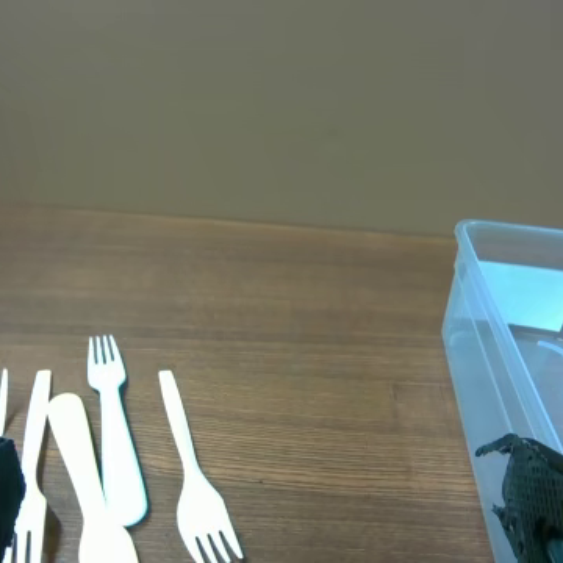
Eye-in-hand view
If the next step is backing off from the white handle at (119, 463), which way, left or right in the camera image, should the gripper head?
right
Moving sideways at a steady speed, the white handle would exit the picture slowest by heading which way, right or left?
right
